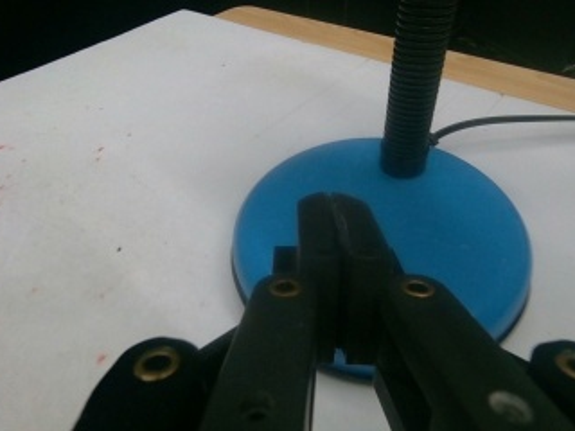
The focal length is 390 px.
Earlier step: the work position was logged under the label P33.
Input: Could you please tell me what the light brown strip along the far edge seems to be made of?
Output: It seems to be made of wood.
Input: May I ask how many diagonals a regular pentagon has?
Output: Five diagonals
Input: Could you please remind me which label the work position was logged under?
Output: P33
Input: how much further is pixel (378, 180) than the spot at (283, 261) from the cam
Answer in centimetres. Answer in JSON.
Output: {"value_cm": 10.8}
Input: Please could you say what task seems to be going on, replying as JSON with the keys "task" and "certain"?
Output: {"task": "moving a closed gripper near the blue base of what looks like a gooseneck lamp, perhaps to press or touch something on it", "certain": false}
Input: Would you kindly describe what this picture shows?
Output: A dark two-fingered gripper is held over a round blue base with a black ribbed, flexible-looking stem and a dark cord, standing on a white surface.
